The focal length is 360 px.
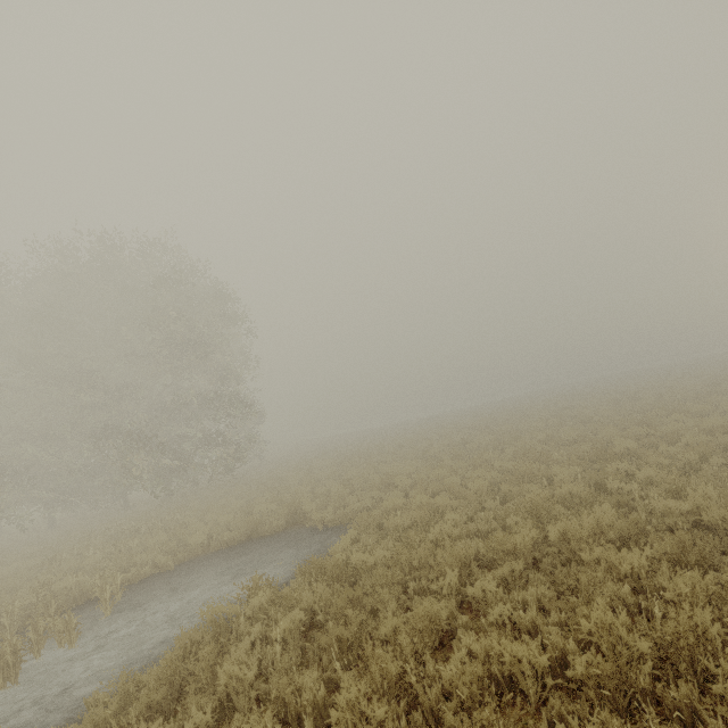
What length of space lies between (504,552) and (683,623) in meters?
3.24

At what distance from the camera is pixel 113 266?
21406 mm

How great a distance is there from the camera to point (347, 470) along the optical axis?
1920 cm

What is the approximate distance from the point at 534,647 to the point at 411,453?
16595mm

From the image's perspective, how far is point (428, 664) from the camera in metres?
4.33

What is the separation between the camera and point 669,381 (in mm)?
25797

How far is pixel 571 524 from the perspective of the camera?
20.9 feet

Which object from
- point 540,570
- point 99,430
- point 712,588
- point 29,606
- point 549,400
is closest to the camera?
point 712,588

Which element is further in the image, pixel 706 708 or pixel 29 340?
pixel 29 340

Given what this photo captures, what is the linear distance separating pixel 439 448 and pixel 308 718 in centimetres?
1651

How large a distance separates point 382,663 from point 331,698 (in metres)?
0.76

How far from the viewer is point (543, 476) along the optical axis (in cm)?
1066

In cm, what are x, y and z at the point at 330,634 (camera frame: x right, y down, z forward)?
(-45, 358, 483)

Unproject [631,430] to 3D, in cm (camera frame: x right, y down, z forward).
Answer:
(941, 234, 1278)

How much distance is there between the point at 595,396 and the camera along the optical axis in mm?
28031

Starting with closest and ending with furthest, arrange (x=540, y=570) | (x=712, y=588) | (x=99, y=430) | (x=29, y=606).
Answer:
1. (x=712, y=588)
2. (x=540, y=570)
3. (x=29, y=606)
4. (x=99, y=430)

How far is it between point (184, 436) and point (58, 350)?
7986 millimetres

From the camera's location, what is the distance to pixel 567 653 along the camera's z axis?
3998 mm

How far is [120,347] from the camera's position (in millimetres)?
22344

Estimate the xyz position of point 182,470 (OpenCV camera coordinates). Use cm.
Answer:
(-1033, 605, 2072)

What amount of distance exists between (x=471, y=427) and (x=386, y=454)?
7361mm

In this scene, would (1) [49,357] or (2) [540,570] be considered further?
(1) [49,357]

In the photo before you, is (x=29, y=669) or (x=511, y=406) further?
(x=511, y=406)
